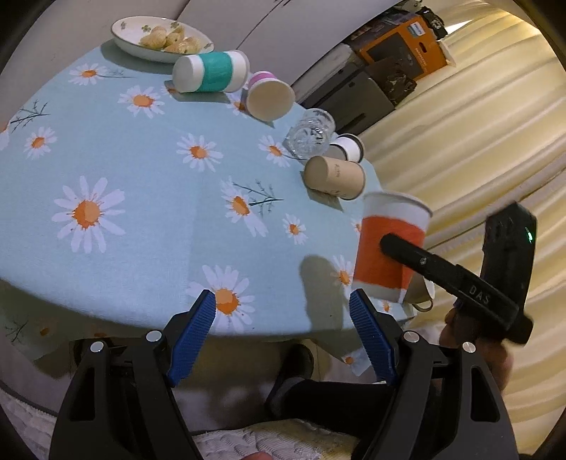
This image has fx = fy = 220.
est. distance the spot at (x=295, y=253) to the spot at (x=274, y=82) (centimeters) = 24.7
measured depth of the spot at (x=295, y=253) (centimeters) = 24.7
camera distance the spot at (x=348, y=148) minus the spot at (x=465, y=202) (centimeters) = -34.4
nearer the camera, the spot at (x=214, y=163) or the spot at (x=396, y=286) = spot at (x=396, y=286)
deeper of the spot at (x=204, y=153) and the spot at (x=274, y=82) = spot at (x=274, y=82)
